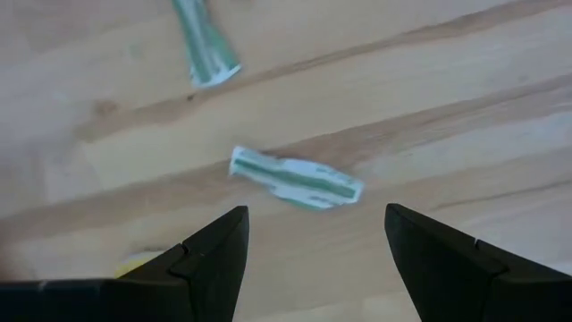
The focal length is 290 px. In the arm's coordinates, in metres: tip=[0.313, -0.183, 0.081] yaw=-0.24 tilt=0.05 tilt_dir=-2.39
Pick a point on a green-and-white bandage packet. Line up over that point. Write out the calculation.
Green-and-white bandage packet: at (305, 182)
Where the gripper would land: (308, 142)
Error right in the image ≈ -0.002 m
Error up in the image ≈ -0.026 m
Image right, in the arm's axes = (cos(yaw), sin(yaw)) = (cos(-0.24), sin(-0.24)) = (0.971, -0.238)
Image up, in the arm's axes = (-sin(yaw), cos(yaw)) = (0.238, 0.971)
Move = error right × image right + error up × image up = -0.002 × (0.971, -0.238) + (-0.026) × (0.238, 0.971) = (-0.008, -0.025) m
Target = tip + move = (0.313, -0.183) + (-0.008, -0.025) = (0.305, -0.208) m
Distance to move = √((-0.008)² + (-0.025)²) = 0.026 m
Lined up before the move (within 0.02 m)? 0.026 ≥ 0.02, so no
